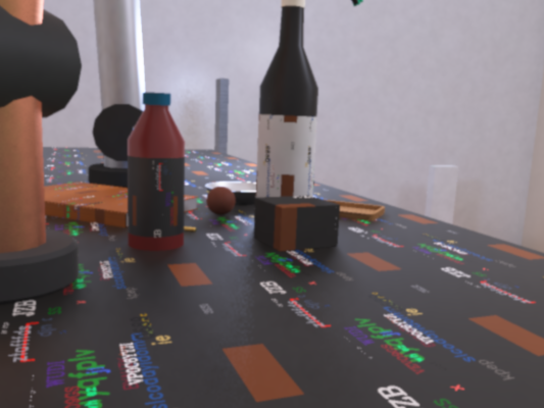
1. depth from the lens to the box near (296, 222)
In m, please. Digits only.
0.609
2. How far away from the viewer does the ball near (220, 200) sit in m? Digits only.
0.781
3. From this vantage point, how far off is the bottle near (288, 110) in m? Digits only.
0.669
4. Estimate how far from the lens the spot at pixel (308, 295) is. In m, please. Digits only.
0.464
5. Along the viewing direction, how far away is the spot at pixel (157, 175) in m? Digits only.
0.575
